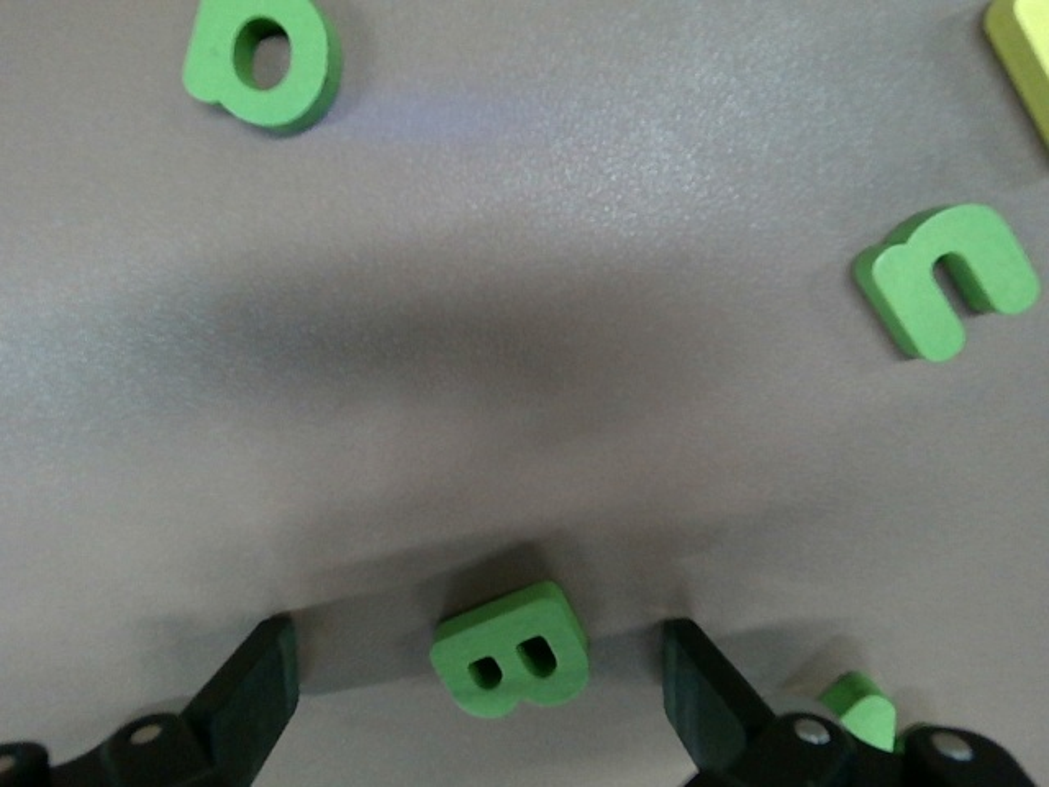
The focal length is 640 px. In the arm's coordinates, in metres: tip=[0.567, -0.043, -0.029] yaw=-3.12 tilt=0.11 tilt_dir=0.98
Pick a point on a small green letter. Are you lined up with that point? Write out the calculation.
Small green letter: at (231, 28)
Where the gripper would land: (486, 627)
Error right in the picture ~ -0.037 m
Error up in the picture ~ 0.133 m
Picture right, in the arm's axes = (cos(yaw), sin(yaw)) = (cos(-3.12), sin(-3.12)) = (-1.000, -0.022)
Picture up, in the arm's axes = (-sin(yaw), cos(yaw)) = (0.022, -1.000)
Move = error right * picture right + error up * picture up = -0.037 * (-1.000, -0.022) + 0.133 * (0.022, -1.000) = (0.040, -0.132) m
New position = tip + move = (0.567, -0.043) + (0.040, -0.132) = (0.607, -0.175) m
Distance to move = sqrt(0.040**2 + (-0.132)**2) = 0.138 m
Lined up (within 0.02 m)? 0.138 >= 0.02, so no
